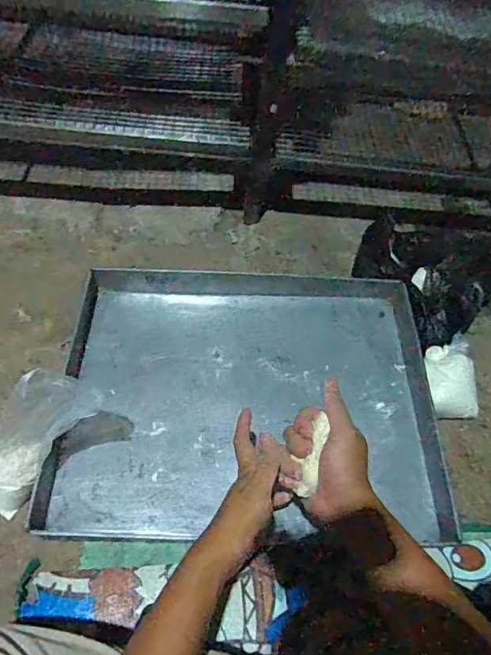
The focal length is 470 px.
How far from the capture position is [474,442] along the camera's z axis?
27.51 inches

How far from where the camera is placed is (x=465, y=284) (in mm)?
797

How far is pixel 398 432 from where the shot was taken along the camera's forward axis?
0.68 meters

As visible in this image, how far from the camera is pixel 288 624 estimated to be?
52.4 cm

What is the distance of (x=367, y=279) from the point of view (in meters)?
0.83

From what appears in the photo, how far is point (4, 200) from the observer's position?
931 mm

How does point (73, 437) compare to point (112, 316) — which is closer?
point (73, 437)

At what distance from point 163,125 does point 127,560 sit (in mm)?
854

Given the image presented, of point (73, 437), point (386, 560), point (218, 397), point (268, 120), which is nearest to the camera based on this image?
point (386, 560)

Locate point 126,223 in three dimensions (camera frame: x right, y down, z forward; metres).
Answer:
(-0.236, -0.203, 0.943)

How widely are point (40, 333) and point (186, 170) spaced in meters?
0.49

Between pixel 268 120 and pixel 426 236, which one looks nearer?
pixel 426 236

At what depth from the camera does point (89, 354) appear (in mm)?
712

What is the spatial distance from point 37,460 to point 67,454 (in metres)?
0.06

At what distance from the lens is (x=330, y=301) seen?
2.645 ft

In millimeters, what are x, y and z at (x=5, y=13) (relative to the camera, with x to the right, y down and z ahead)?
(-443, -575, 905)

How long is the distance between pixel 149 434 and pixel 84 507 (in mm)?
127

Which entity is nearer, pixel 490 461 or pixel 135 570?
pixel 135 570

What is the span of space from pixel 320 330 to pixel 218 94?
533 mm

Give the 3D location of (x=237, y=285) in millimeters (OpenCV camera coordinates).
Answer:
(-14, -70, 824)

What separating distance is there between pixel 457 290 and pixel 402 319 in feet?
0.37

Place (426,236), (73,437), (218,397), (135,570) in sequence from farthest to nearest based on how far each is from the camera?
(426,236)
(218,397)
(73,437)
(135,570)

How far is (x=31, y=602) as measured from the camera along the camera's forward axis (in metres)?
0.50
